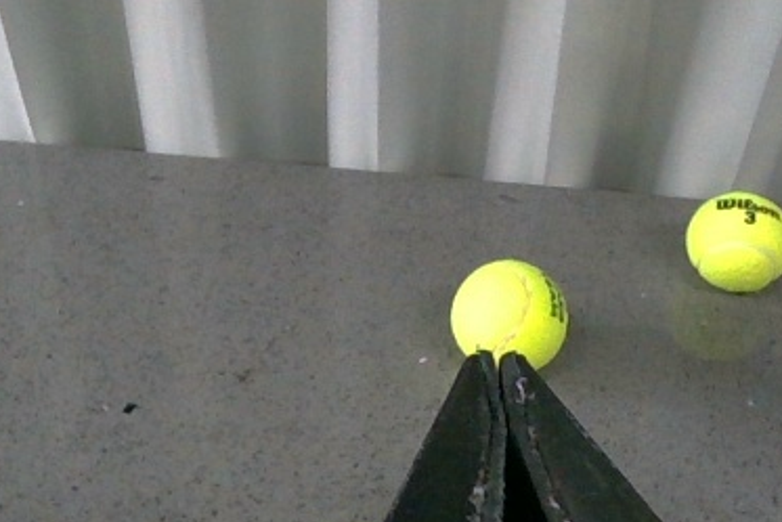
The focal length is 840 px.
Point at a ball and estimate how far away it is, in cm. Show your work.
Pixel: (512, 309)
Edge pixels: (455, 299), (566, 322)
Size in the image = √((566 − 455)² + (322 − 299)²) = 113 px
Actual size ≈ 6.4 cm
Distance from the camera = focal length × actual size ÷ size in the image = 840 × 6.4 ÷ 113 = 47.6 cm
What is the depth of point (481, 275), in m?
0.480
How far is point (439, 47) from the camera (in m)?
0.643
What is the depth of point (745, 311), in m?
0.563
